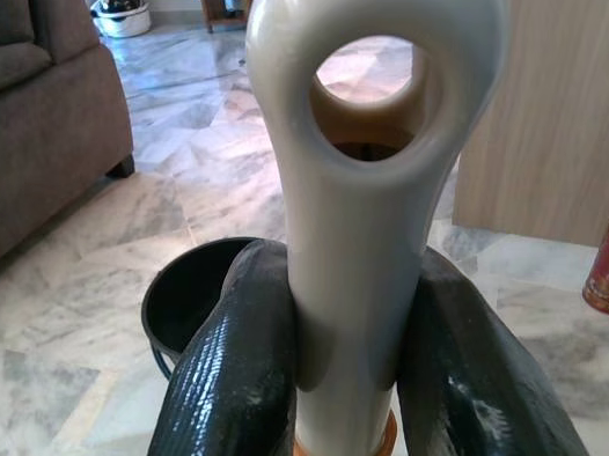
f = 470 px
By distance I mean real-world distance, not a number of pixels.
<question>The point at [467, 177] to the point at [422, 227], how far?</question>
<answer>about 48.4 inches</answer>
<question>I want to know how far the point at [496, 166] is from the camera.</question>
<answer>about 46.2 inches</answer>
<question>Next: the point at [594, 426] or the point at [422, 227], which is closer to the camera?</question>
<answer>the point at [422, 227]</answer>
